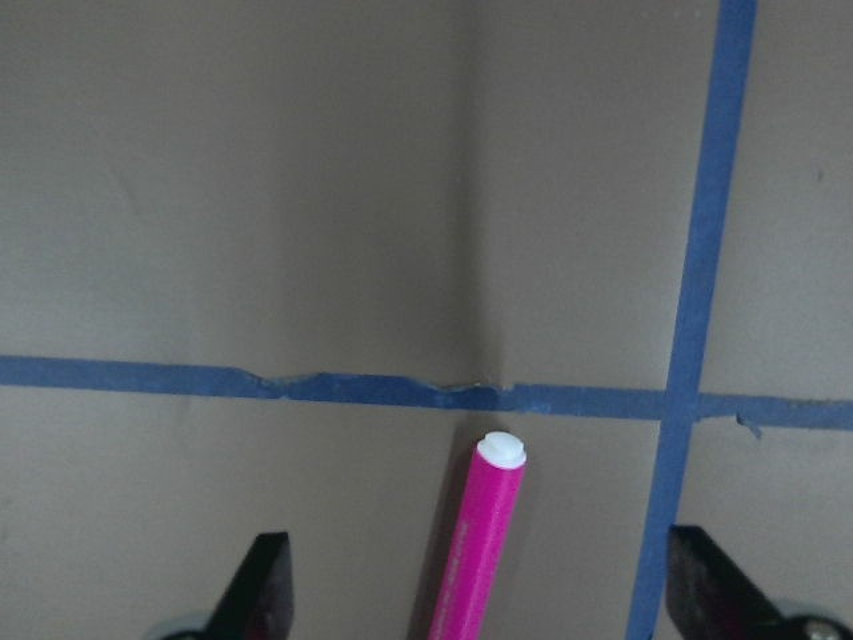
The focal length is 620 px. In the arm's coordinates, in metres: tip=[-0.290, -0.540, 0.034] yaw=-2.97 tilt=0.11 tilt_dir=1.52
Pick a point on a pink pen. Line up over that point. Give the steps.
Pink pen: pixel (496, 472)
Spot straight below the gripper: (470, 487)
Offset right in the image: about 0.008 m
Offset up in the image: about 0.007 m
Image right, in the arm's axes = (cos(yaw), sin(yaw)) = (cos(-2.97), sin(-2.97)) = (-0.985, -0.171)
Image up, in the arm's axes = (-sin(yaw), cos(yaw)) = (0.171, -0.985)
Move = offset right * image right + offset up * image up = 0.008 * (-0.985, -0.171) + 0.007 * (0.171, -0.985) = (-0.007, -0.008) m
New position = tip + move = (-0.290, -0.540) + (-0.007, -0.008) = (-0.297, -0.548) m
Length of the move = sqrt((-0.007)^2 + (-0.008)^2) = 0.011 m
Lined up to begin with (within 0.02 m)? 0.011 < 0.02, so yes
